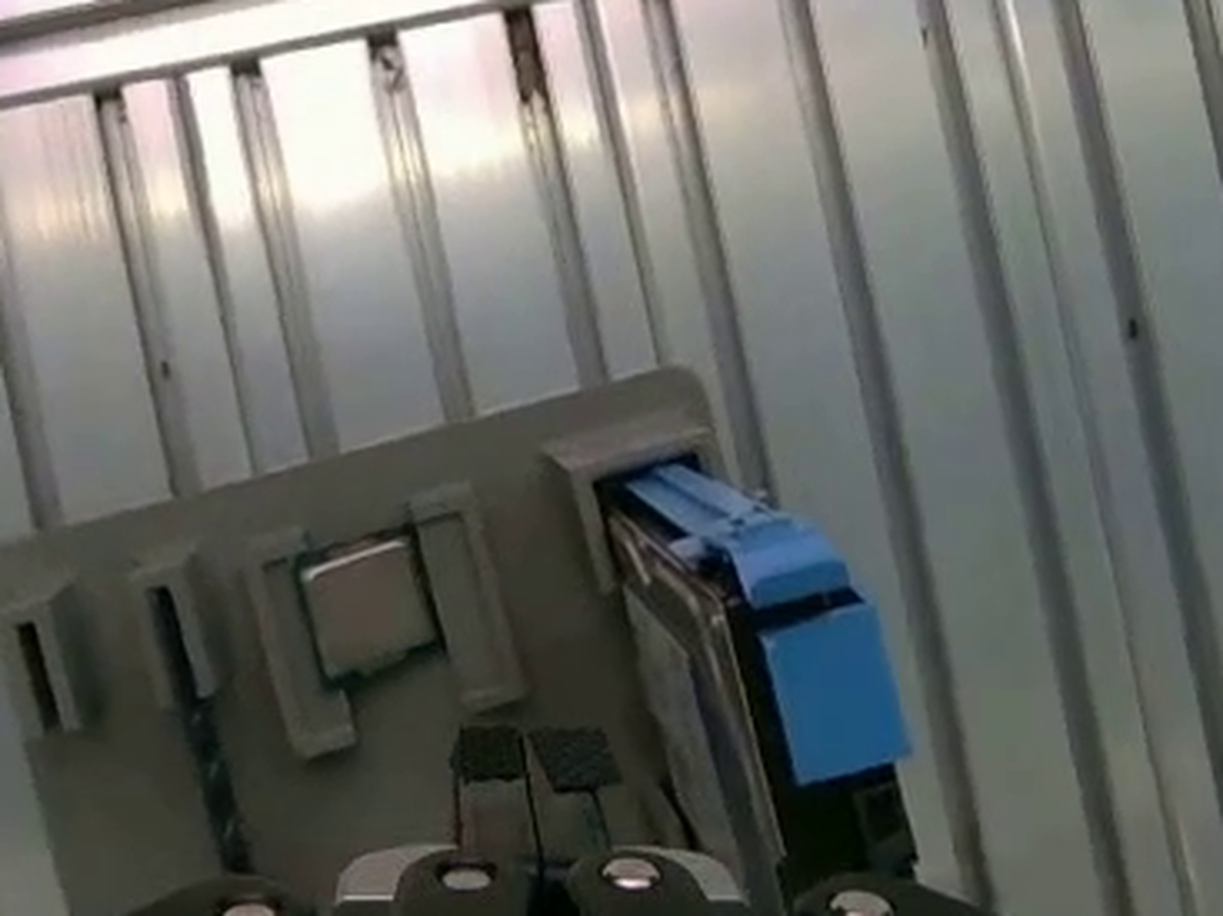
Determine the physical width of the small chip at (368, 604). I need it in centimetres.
About 3.2 centimeters
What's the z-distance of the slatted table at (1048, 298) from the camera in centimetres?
About 38.6 centimeters
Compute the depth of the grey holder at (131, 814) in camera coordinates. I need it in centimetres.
About 36.2 centimeters
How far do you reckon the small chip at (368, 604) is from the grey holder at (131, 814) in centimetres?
About 8.8 centimeters
